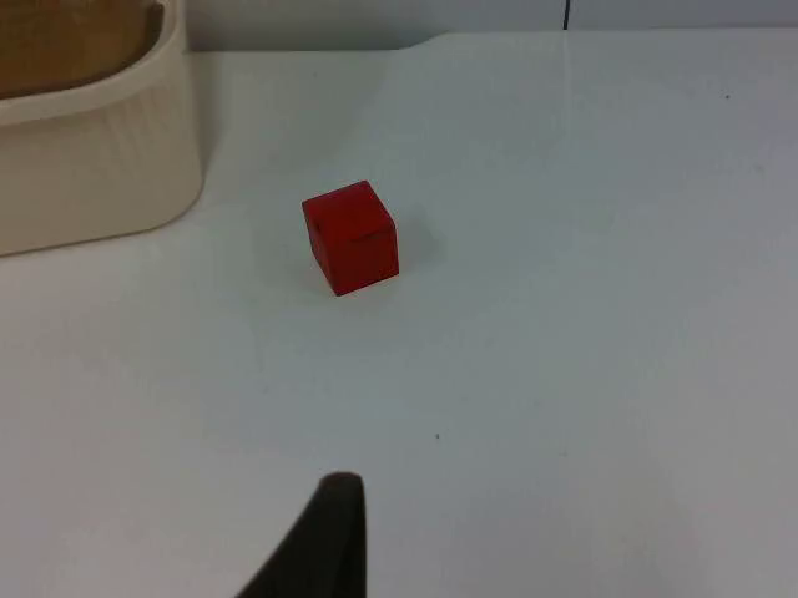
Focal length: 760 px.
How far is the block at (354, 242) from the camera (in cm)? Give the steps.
Real span ~ 6.6 cm
Endpoints: (337, 191), (369, 284)
Apparent span = sqrt((369 - 337)**2 + (284 - 191)**2) = 98 px
Distance from the camera = focal length * real span / apparent span = 760 * 6.6 / 98 = 51.2 cm
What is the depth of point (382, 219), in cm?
48.4
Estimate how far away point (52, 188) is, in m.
0.52
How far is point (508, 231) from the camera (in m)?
0.55
